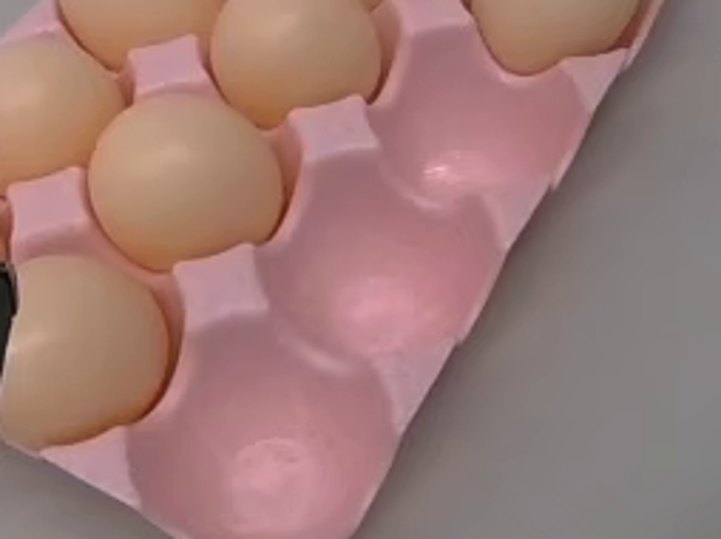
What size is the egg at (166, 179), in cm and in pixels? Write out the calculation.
Physical size ≈ 3.8 cm
Opposite edges: (93, 202), (270, 149)
Size in the image = √((270 − 93)² + (202 − 149)²) = 185 px
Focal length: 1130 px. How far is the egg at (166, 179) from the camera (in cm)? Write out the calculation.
Depth = focal length × physical size ÷ size in the image = 1130 × 3.8 ÷ 185 = 23.2 cm
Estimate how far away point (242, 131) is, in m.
0.235
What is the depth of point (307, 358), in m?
0.221
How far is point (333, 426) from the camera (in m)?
0.216
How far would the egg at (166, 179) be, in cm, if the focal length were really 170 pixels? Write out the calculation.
Depth = focal length × physical size ÷ size in the image = 170 × 3.8 ÷ 185 = 3.5 cm
